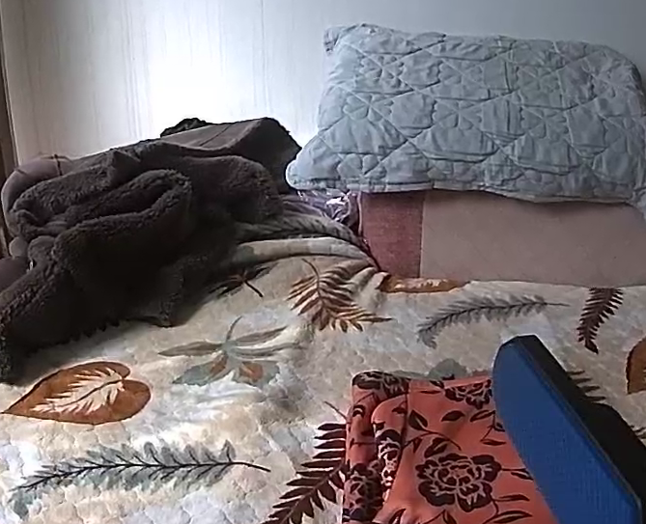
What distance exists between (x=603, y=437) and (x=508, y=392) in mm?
31

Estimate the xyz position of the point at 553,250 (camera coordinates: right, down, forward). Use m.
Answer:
(0.373, -0.009, 0.908)

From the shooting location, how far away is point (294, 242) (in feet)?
3.030

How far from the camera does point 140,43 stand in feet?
3.882

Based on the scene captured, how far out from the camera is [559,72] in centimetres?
92.3

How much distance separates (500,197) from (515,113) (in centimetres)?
13.2

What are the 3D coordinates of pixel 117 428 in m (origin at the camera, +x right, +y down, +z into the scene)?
(-0.210, 0.183, 0.585)

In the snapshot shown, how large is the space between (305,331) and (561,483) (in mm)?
678

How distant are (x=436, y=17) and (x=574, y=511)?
1.122 meters

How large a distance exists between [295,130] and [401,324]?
57.5 cm

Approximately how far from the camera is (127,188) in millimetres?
798

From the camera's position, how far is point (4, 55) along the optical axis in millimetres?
1170

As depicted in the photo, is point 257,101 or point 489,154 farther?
point 257,101

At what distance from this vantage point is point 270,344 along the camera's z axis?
738 millimetres

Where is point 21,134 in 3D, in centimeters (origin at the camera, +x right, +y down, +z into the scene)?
(-73.2, -29.7, 128.5)

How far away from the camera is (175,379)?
0.668 meters

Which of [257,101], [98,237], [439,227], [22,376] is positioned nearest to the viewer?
[22,376]

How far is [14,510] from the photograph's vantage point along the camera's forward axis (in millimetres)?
462

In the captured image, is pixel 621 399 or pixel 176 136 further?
pixel 176 136

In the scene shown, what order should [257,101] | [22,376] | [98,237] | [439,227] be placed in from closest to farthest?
[22,376]
[98,237]
[439,227]
[257,101]

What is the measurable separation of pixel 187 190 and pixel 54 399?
354 mm

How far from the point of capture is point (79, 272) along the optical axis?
683 mm

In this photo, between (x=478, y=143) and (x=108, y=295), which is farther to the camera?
(x=478, y=143)
